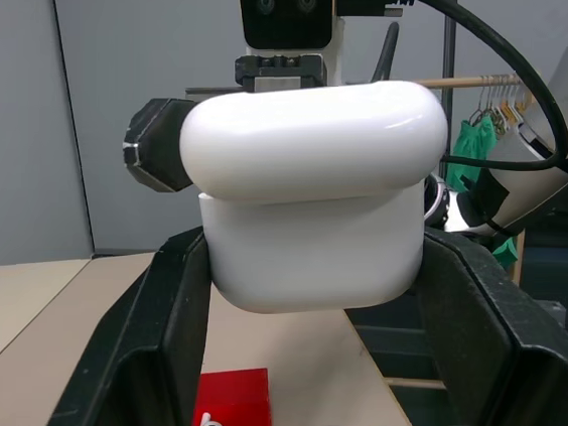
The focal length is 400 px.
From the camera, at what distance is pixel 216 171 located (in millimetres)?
72

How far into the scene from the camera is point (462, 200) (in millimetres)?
343

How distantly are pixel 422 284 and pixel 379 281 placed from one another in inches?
0.41

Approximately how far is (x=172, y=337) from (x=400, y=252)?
0.05 m

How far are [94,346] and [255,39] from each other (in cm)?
14.7

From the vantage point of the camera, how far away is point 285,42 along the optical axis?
16.5cm

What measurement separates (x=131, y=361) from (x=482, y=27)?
18.3 centimetres

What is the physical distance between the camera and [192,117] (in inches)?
2.92

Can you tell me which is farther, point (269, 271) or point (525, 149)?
point (525, 149)

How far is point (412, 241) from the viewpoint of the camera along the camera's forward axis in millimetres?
88

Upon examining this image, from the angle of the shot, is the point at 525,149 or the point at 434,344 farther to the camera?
the point at 525,149

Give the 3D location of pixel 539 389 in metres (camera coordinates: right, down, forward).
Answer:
(0.039, 0.027, 0.061)

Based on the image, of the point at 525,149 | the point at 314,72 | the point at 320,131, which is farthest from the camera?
the point at 525,149

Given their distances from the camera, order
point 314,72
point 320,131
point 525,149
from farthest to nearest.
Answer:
1. point 525,149
2. point 314,72
3. point 320,131

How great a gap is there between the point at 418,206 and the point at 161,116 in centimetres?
6.6

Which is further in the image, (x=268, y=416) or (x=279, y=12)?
(x=268, y=416)

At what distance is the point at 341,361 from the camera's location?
1.173 feet

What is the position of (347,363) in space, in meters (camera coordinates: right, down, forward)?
(0.057, 0.134, 0.354)

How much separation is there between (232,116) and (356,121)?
0.02 meters

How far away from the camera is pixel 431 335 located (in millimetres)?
84

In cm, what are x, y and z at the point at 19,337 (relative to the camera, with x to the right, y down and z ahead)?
(-30.1, 14.3, 43.8)

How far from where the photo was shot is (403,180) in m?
0.07

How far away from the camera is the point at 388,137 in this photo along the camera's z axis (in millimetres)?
70
